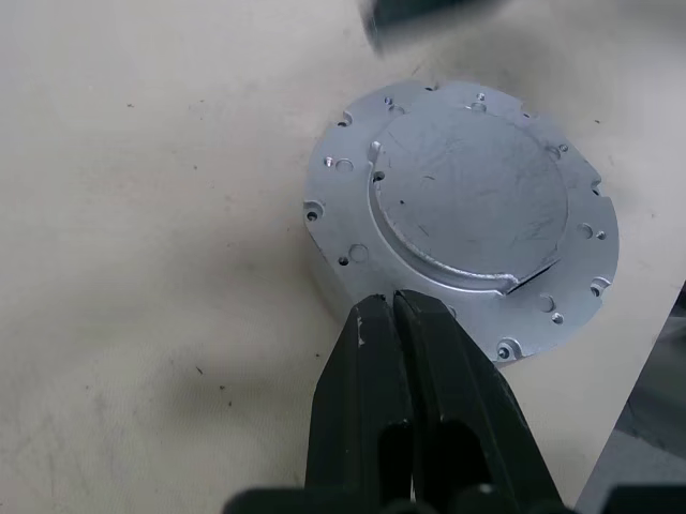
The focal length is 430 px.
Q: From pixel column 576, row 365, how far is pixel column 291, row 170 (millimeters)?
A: roughly 111 millimeters
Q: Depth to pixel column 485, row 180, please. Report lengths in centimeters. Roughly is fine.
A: roughly 12 centimeters
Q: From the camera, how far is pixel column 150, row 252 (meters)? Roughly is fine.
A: roughly 0.13 meters
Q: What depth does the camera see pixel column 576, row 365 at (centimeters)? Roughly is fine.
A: roughly 13 centimeters
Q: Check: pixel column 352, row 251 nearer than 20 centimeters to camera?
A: yes
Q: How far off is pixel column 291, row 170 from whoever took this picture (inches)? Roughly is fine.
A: roughly 6 inches
